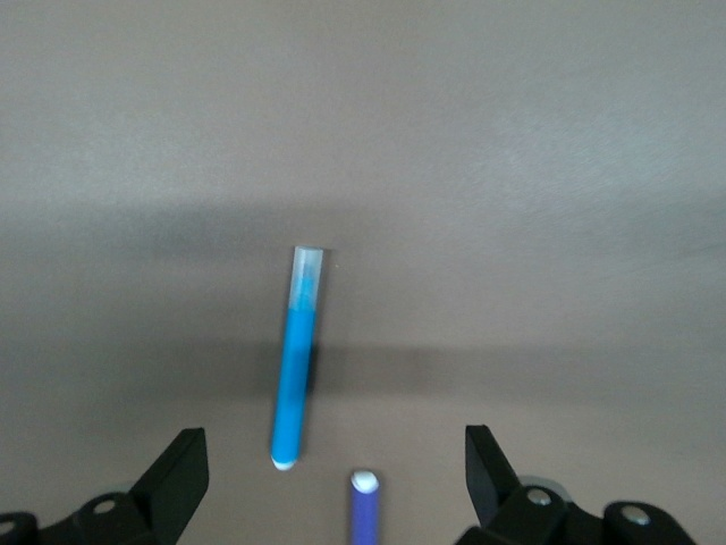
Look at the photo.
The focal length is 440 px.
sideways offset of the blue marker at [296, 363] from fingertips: Left 3 centimetres.
